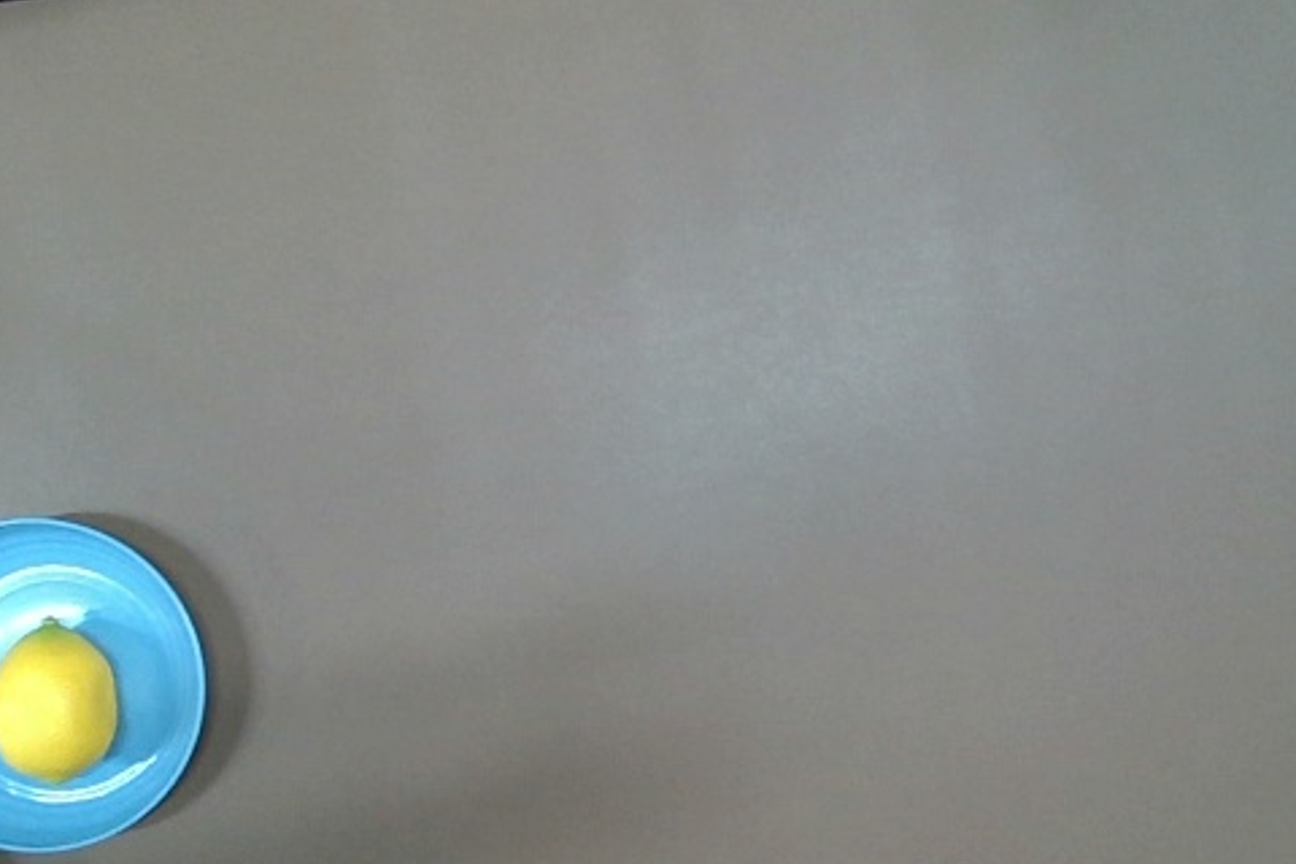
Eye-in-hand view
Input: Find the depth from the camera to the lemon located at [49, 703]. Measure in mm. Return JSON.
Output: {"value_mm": 571}
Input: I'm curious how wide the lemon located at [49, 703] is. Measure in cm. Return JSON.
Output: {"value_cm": 7.7}
